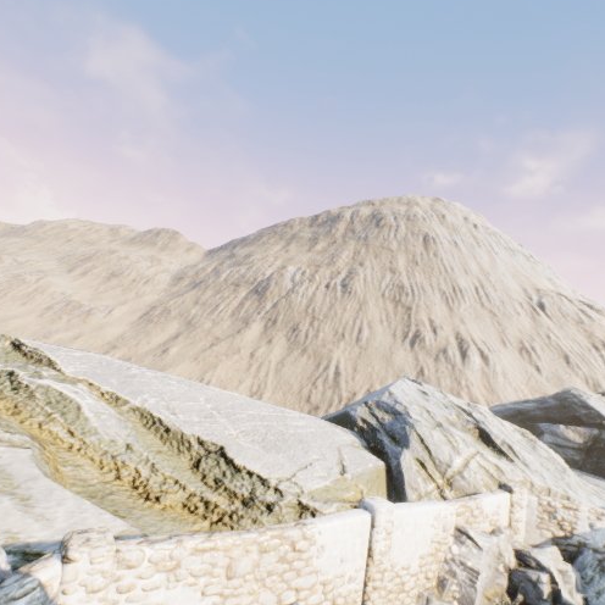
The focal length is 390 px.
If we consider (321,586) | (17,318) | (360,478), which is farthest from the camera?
(17,318)

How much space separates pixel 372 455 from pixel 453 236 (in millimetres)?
68522

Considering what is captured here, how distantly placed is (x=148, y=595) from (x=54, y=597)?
4.74ft

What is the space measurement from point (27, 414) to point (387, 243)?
219 ft

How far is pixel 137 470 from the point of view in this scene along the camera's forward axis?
1061 centimetres

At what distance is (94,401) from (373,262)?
190ft

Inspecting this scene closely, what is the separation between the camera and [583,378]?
4475 centimetres

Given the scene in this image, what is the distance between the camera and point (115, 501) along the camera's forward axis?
968cm

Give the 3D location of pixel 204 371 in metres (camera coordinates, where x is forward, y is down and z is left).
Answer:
(44.51, 7.88, 11.04)

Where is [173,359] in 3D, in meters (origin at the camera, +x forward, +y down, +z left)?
(47.40, 6.90, 15.37)

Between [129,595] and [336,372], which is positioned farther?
[336,372]

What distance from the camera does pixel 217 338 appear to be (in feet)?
173

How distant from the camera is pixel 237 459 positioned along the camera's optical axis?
1144 centimetres

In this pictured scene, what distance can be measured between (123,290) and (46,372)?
215ft

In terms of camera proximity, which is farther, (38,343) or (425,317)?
(425,317)

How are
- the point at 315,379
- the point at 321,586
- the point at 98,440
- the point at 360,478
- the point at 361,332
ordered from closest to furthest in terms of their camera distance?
1. the point at 321,586
2. the point at 98,440
3. the point at 360,478
4. the point at 315,379
5. the point at 361,332

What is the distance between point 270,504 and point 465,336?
4419 cm

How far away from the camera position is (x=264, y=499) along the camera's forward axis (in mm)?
10597

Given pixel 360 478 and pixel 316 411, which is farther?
pixel 316 411

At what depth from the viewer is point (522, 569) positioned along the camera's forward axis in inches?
449

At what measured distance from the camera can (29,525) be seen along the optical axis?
24.5ft

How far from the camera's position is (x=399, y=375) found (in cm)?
4350

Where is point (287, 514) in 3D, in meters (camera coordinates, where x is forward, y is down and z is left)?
(10.50, 5.78, 0.40)
